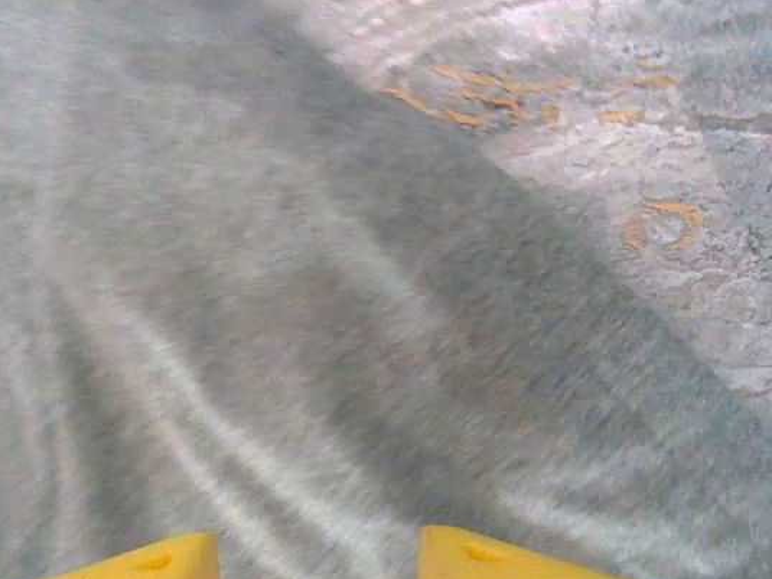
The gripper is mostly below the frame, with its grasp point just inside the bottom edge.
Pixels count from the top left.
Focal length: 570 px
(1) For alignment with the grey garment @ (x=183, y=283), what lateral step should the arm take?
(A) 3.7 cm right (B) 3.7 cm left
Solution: (B)
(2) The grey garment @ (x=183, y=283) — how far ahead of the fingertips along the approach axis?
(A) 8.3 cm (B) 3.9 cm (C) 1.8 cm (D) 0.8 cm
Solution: (A)
